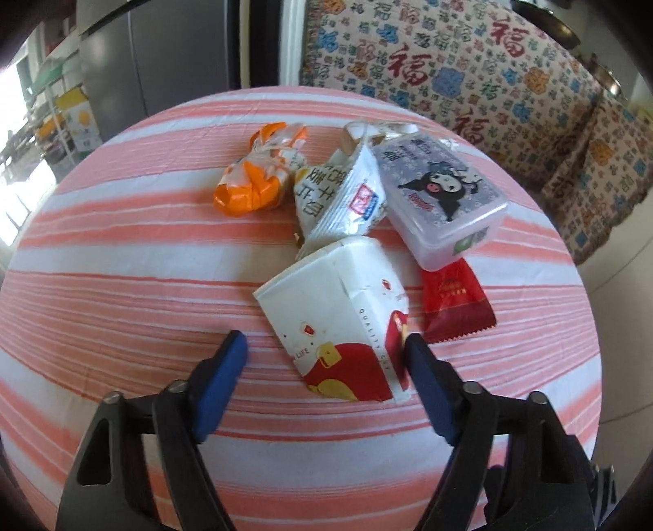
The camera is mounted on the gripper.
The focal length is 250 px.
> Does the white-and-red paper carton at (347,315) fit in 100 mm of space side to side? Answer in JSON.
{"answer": true}
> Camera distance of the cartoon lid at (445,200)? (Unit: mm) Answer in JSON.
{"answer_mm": 108}
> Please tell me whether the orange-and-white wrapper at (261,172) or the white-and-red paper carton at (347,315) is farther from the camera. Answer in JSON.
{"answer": "orange-and-white wrapper"}
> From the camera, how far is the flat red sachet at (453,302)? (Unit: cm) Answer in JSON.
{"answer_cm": 11.8}
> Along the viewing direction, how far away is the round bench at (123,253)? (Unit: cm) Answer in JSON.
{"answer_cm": 12.9}
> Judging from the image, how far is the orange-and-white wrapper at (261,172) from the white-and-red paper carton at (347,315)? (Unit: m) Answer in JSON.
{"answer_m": 0.093}
